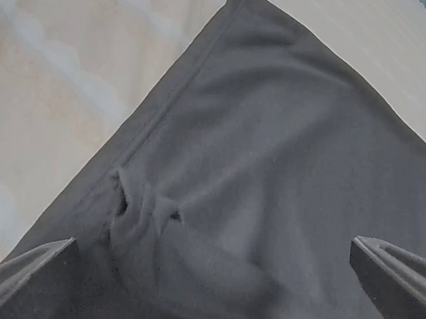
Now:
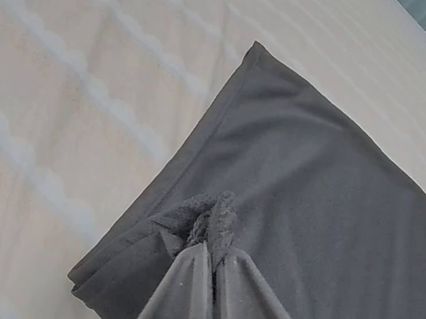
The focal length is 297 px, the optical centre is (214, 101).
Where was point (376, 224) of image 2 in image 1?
[396, 198]
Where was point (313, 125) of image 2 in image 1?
[315, 79]
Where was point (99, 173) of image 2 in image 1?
[21, 139]
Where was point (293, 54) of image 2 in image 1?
[285, 2]
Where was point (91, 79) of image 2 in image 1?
[22, 16]
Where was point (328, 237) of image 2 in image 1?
[346, 218]
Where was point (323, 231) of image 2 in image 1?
[339, 211]
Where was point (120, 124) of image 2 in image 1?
[56, 72]
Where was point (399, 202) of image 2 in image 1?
[417, 171]
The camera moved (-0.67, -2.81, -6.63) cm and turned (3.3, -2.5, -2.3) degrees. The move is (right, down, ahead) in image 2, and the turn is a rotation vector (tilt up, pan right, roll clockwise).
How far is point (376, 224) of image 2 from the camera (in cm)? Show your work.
Match in image 1: (396, 198)
Lens distortion: too large to triangulate
Estimated depth ≈ 29.2 cm
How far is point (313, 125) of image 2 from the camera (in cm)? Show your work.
Match in image 1: (315, 79)
Lens distortion: small
Corrected for the turn = (315, 79) rotated by (-3.3, 2.5, 2.3) degrees = (330, 100)
Shift in y = 100 - 125 = -25 px
Pixels from centre = 100 - 101 = -1 px
Depth = (focal length × move down - pixels from centre × move ahead) / shift = (297 × (-2.81) - (-1) × (-6.63)) / (-25) = (-834.57 - 6.63) / (-25) = -841.2 / (-25) = 33.6 cm
